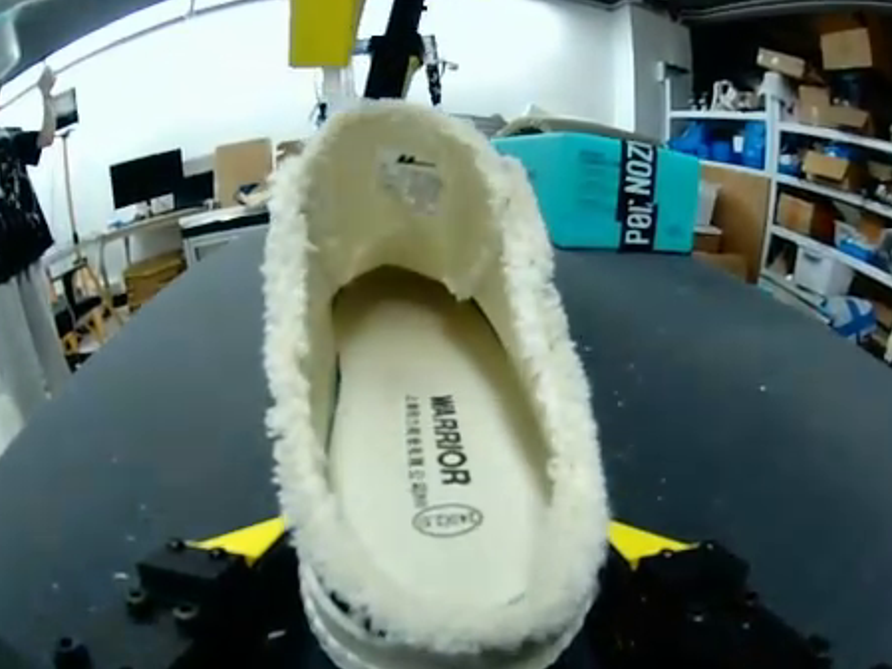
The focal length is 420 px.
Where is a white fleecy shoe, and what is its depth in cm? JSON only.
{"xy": [440, 475], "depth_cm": 11.0}
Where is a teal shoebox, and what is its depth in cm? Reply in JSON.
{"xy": [612, 191], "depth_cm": 45.1}
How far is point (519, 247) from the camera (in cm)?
11.1
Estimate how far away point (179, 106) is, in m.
2.272
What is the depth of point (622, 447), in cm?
15.7
